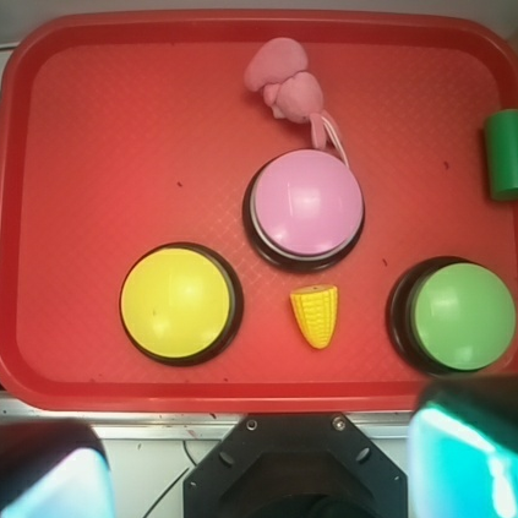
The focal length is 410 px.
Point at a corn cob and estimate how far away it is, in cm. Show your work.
Location: (314, 315)
Edges: (314, 285), (314, 348)
Apparent span = 348 - 285 = 63 px
Real span ~ 4.3 cm
Distance = focal length * real span / apparent span = 410 * 4.3 / 63 = 28.0 cm
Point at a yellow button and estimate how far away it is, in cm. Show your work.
Location: (178, 304)
Edges: (120, 303), (232, 303)
Apparent span = 232 - 120 = 112 px
Real span ~ 7.2 cm
Distance = focal length * real span / apparent span = 410 * 7.2 / 112 = 26.4 cm
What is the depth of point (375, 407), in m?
0.278
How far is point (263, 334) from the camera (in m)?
0.294
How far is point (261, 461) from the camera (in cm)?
26.6
